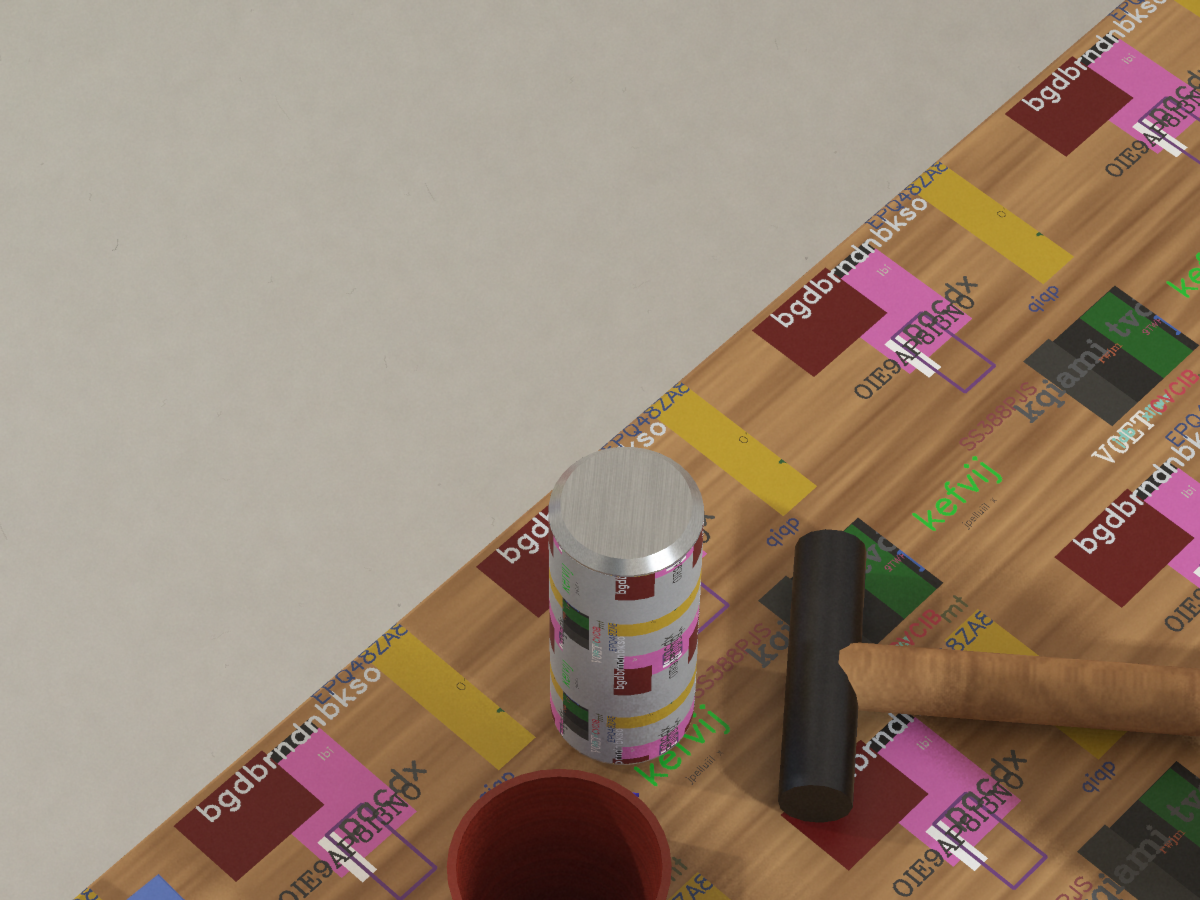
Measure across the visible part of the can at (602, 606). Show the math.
Physical span ≈ 5.2 cm
Edges: (549, 606), (699, 606)
Apparent span = 699 - 549 = 150 px
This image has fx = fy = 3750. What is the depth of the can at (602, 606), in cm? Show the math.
Depth = focal length · physical span / apparent span = 3750 · 5.2 / 150 = 130.0 cm
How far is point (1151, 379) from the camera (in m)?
1.471
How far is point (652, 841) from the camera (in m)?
1.237
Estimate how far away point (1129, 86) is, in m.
1.558
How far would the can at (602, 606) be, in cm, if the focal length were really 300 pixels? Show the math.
Depth = focal length · physical span / apparent span = 300 · 5.2 / 150 = 10.4 cm
